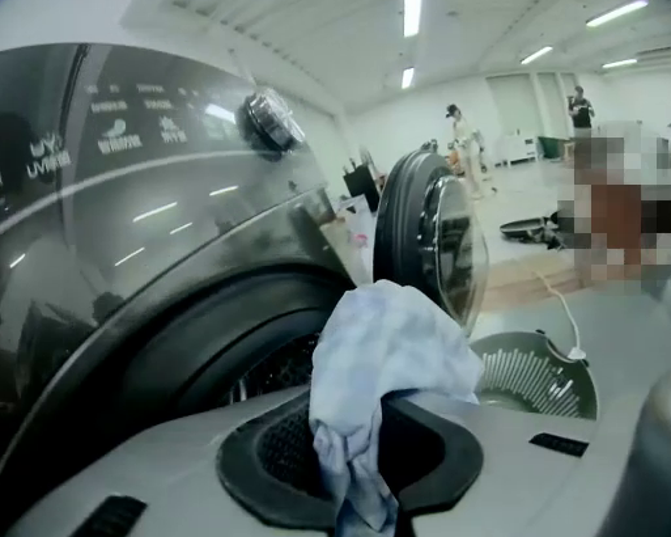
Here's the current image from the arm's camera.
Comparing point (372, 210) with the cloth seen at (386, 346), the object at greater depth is point (372, 210).
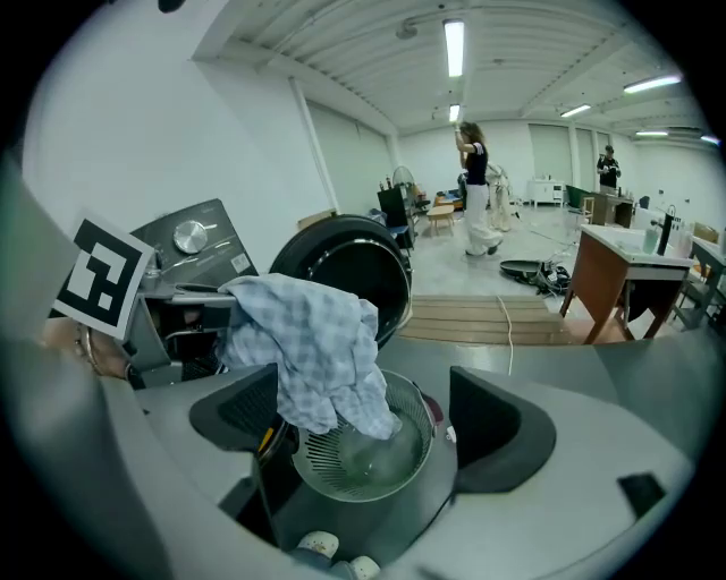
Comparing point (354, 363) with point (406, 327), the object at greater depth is point (406, 327).
